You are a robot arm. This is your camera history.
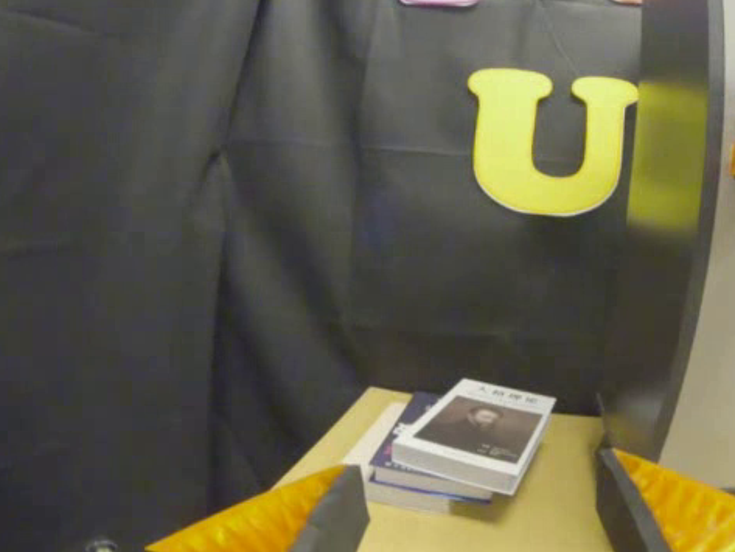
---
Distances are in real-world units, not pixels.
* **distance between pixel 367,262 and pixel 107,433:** 66.0cm
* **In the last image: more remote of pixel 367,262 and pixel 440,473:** pixel 367,262
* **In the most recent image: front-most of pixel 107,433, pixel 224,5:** pixel 107,433
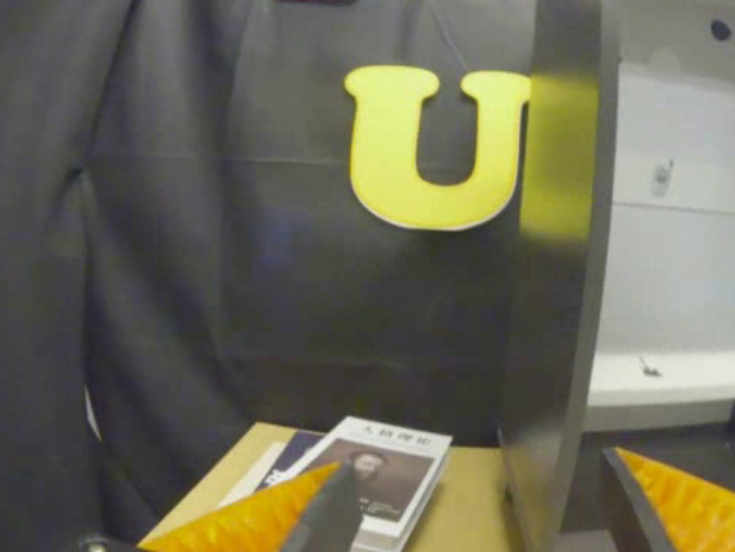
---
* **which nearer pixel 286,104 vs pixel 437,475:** pixel 437,475
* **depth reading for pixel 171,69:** 86.0cm
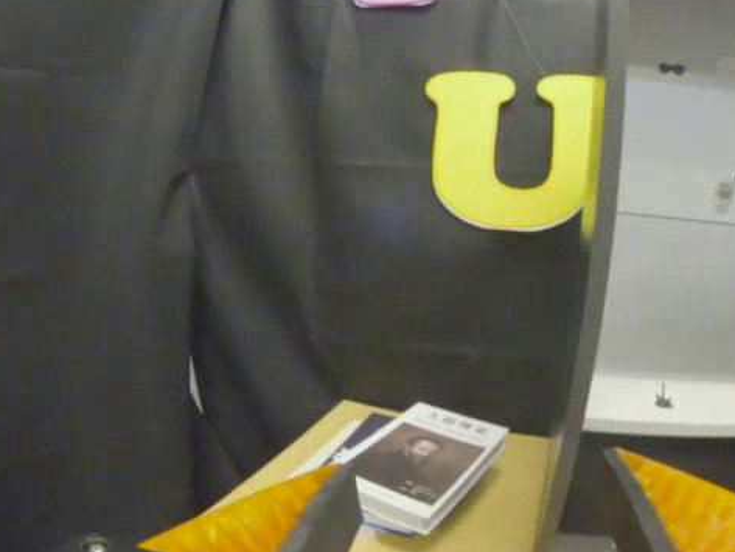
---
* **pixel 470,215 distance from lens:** 88.7cm
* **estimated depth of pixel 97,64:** 80.9cm
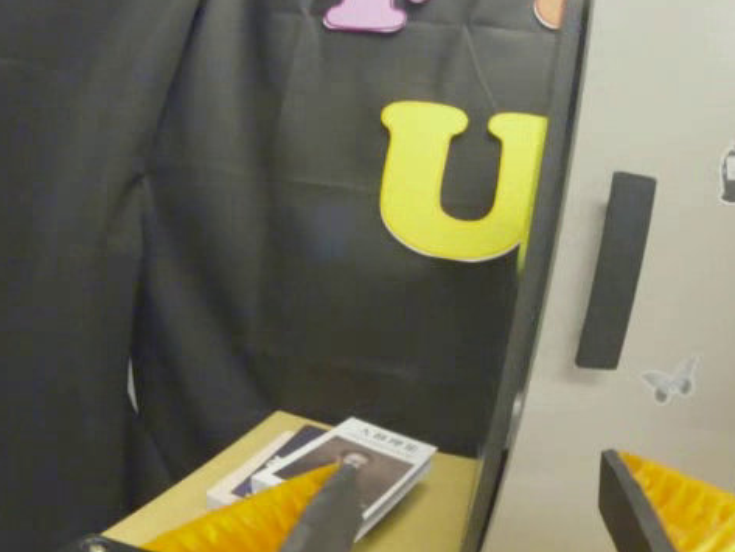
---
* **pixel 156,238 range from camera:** 106.5cm
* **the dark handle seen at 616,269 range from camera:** 35.2cm
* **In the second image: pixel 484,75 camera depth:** 81.4cm
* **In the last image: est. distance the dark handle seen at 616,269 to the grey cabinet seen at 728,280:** 11.6cm
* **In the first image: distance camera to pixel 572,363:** 94.5cm
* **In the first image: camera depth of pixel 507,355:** 98.2cm
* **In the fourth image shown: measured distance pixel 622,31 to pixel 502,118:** 55.7cm
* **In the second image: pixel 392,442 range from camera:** 70.1cm
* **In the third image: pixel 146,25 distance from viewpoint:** 87.1cm
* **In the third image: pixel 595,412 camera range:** 40.6cm
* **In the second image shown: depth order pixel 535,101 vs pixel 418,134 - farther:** pixel 418,134
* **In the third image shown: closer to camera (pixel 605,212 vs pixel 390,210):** pixel 605,212
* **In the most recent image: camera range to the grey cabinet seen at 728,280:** 34.6cm
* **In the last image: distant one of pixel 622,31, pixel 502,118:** pixel 502,118
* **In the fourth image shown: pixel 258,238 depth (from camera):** 103.9cm
